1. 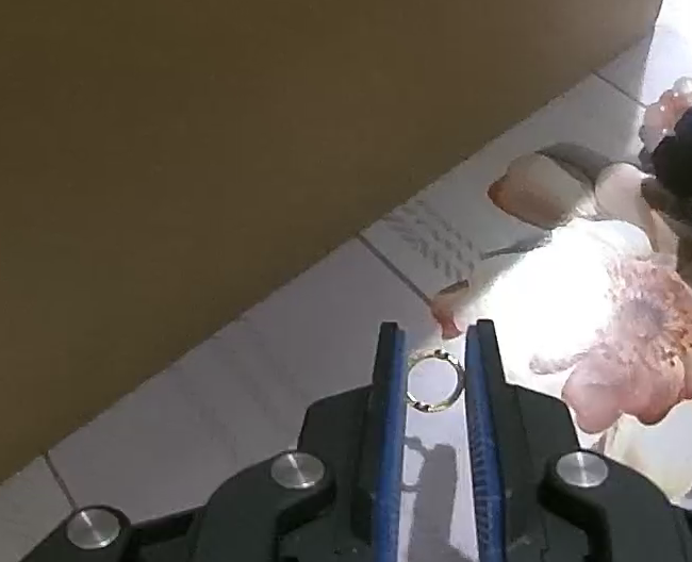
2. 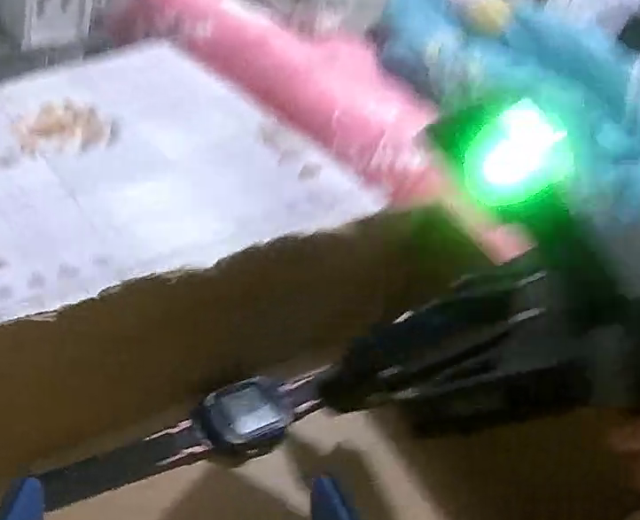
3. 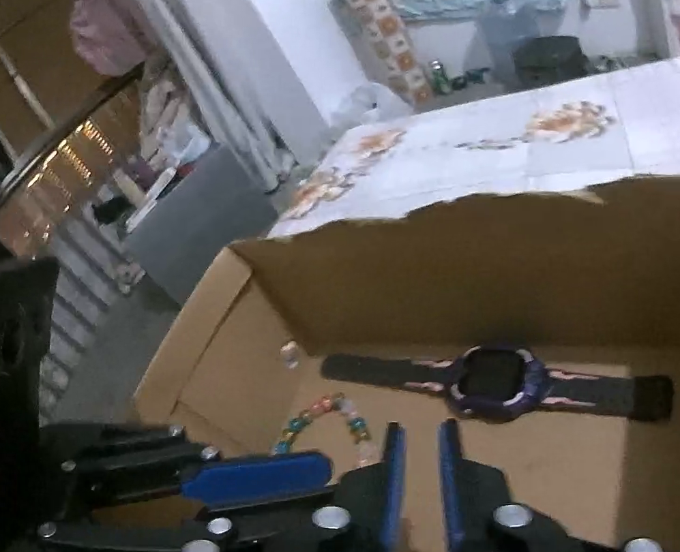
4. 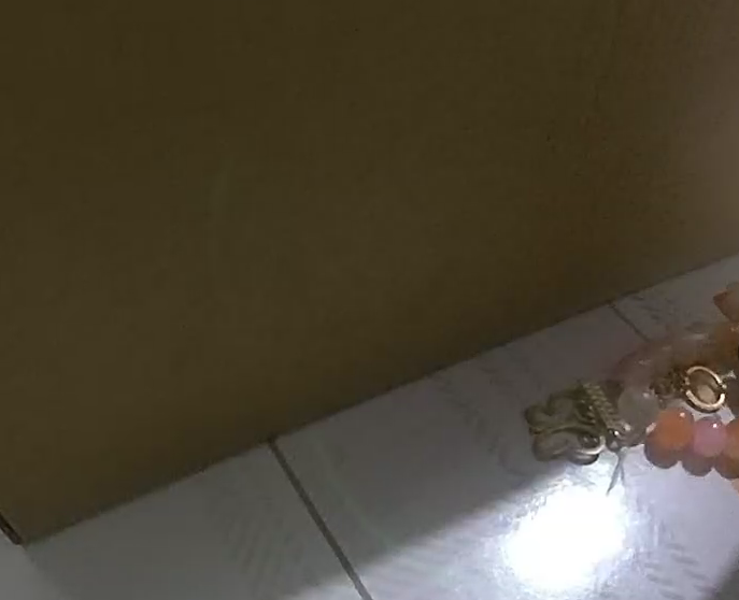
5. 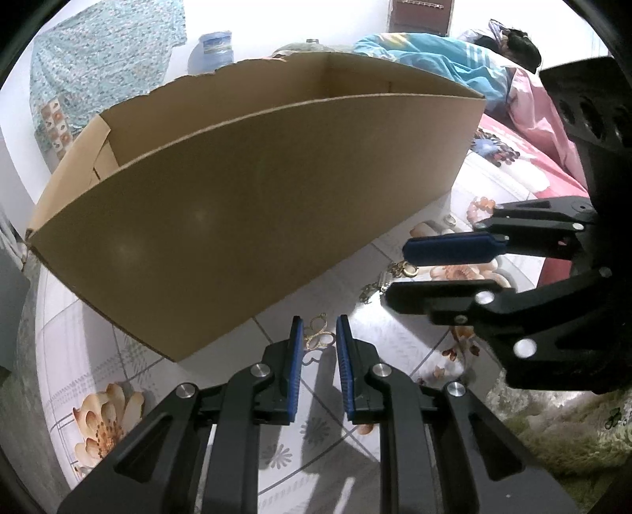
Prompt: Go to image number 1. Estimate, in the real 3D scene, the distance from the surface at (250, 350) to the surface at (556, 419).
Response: 8.7 cm

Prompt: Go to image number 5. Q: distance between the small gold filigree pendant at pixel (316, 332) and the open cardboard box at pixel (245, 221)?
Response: 8.1 cm

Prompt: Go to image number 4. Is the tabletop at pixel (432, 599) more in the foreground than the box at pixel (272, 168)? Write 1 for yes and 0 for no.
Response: 0

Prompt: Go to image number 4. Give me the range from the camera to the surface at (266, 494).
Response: 12.8 cm

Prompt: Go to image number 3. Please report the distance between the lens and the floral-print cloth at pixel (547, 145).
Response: 37.3 cm

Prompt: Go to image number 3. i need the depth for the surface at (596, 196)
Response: 14.4 cm

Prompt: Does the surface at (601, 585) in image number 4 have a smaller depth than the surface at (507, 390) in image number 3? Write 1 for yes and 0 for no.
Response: 1

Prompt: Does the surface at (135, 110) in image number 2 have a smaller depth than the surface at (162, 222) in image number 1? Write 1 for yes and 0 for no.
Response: 0

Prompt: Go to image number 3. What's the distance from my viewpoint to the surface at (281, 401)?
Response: 29.7 cm

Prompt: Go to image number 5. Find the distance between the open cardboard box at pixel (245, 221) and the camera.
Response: 8.4 cm

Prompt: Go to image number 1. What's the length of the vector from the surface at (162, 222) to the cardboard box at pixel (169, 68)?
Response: 3.3 cm

